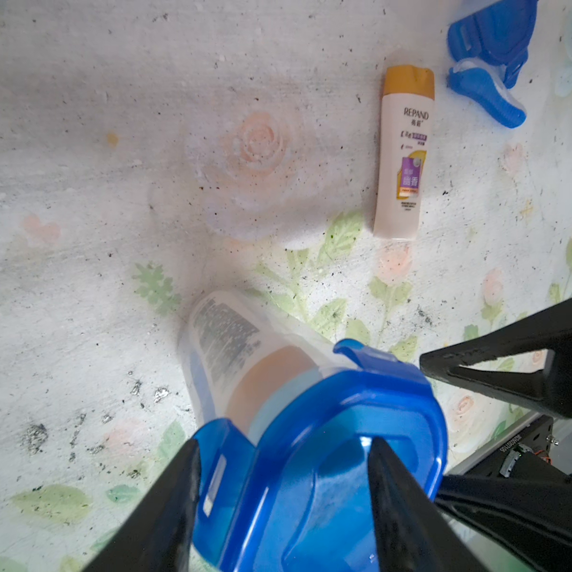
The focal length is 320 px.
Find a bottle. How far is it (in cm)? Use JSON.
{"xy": [408, 98], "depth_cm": 23.5}
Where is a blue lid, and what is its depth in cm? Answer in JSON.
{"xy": [491, 36], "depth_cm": 27.9}
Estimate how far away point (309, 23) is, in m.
0.214
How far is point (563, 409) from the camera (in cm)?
16.9
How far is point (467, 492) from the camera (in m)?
0.122
